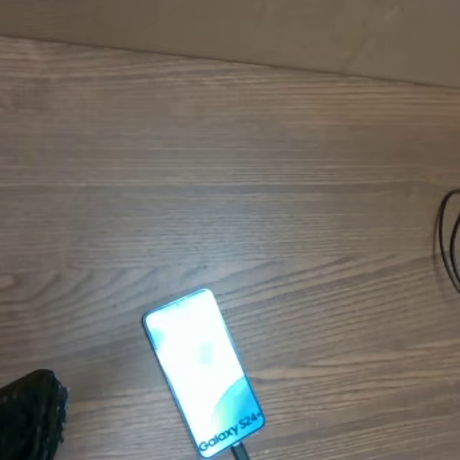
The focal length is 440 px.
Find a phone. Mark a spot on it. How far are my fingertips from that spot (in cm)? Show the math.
Where the fingertips would meet: pixel (272, 395), depth ≈ 9.5 cm
Phone: pixel (185, 325), depth ≈ 44.9 cm
Forward = object depth − fingertip depth = 44.9 − 9.5 = 35.4 cm
Right of the fingertips ≈ -9.4 cm
Down from the fingertips ≈ 5.3 cm
Total distance = √(forward² + right² + down²) = √(35.4² + (-9.4)² + 5.3²) = 37.0 cm
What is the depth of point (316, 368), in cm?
50.1
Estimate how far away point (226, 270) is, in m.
0.487
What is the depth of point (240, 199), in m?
0.511
